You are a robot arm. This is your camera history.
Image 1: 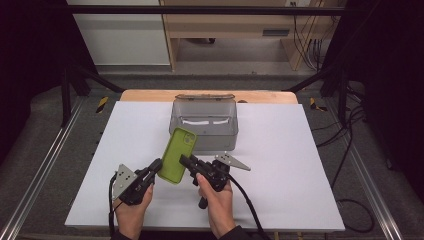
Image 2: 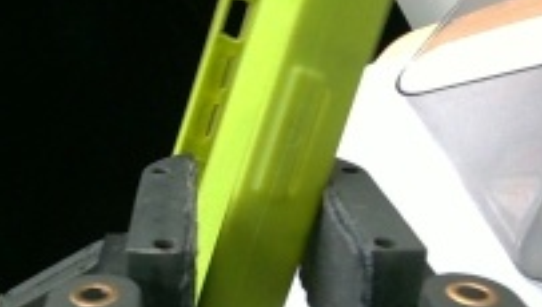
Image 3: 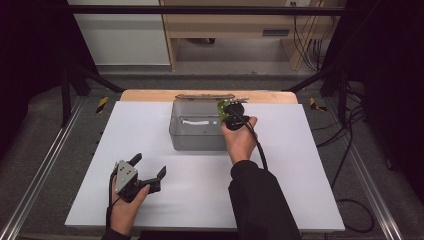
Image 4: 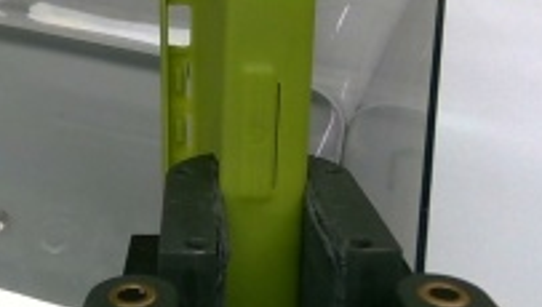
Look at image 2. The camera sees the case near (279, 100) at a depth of 0.086 meters.
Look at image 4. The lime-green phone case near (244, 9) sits 0.075 meters from the camera.
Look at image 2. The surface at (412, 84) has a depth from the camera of 0.230 meters.
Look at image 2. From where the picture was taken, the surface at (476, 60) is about 0.256 meters away.
